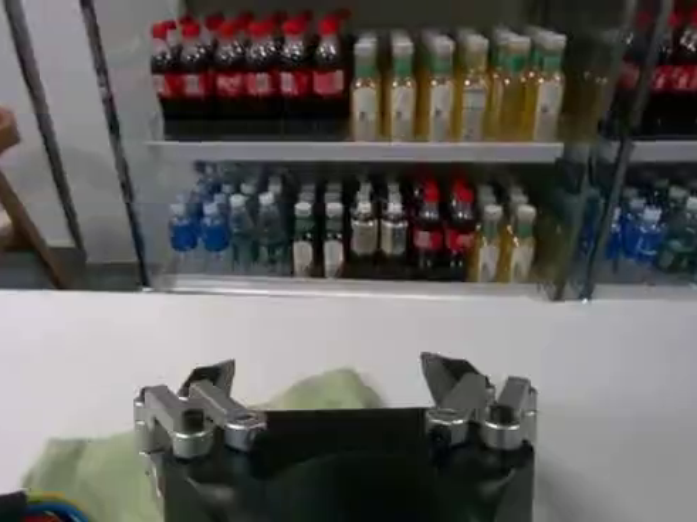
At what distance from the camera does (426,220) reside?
3.520 feet

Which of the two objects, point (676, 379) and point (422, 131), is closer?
point (676, 379)

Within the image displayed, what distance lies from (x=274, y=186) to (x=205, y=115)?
0.744ft

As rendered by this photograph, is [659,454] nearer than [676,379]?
Yes

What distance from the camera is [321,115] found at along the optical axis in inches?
40.50

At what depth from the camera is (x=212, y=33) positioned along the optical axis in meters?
0.985

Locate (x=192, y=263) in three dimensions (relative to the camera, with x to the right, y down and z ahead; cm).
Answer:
(-40.1, 0.6, 118.1)

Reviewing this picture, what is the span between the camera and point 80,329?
0.303 metres

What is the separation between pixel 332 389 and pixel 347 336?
50 millimetres

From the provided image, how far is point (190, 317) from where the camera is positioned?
0.319 meters

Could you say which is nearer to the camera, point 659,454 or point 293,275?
point 659,454

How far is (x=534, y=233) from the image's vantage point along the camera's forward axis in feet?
3.666

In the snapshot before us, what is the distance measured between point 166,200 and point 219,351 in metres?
1.009

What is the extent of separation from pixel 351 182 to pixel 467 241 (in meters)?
0.346

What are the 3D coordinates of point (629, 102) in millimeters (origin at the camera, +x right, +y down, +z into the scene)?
(501, -283, 871)

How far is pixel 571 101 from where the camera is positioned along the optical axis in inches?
37.67

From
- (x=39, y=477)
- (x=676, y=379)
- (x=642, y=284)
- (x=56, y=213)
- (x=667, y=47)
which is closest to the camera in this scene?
(x=39, y=477)

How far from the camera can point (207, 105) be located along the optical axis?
1.014 metres

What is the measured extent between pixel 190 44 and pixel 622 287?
3.642 ft

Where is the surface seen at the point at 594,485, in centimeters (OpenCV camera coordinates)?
(10.7, 9.9, 20.9)

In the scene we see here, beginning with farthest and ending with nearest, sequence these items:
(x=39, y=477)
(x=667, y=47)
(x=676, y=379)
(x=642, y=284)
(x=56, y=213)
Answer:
(x=56, y=213) → (x=642, y=284) → (x=667, y=47) → (x=676, y=379) → (x=39, y=477)

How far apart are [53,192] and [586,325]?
1938mm

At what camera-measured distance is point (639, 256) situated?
1084mm
